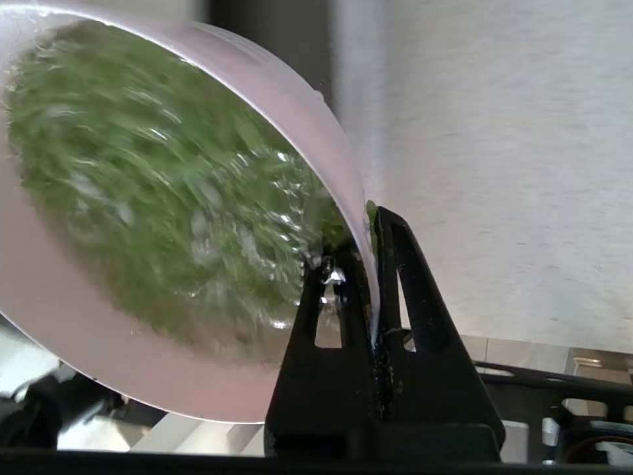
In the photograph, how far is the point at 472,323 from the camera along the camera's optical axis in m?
0.399

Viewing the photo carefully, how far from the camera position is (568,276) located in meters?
0.347

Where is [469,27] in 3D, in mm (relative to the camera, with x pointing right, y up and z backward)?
(100, 137, -278)

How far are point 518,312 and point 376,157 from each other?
0.189 metres

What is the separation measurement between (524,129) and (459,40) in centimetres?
7.7

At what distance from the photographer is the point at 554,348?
38.2 cm

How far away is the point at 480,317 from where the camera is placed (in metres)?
0.393

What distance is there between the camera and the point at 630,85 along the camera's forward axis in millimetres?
266

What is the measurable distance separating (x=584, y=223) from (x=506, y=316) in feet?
0.357

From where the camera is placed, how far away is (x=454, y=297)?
0.390m

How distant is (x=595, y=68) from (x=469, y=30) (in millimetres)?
83

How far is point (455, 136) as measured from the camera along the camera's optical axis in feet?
1.039

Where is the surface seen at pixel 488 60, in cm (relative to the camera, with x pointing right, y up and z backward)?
(11.5, 11.9, -28.5)

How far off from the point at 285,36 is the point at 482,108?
15.2cm

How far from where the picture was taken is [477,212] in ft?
1.118

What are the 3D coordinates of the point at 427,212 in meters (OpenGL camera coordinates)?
(0.092, 0.021, -0.354)

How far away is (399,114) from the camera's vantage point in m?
0.321

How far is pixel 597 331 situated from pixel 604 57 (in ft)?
0.742
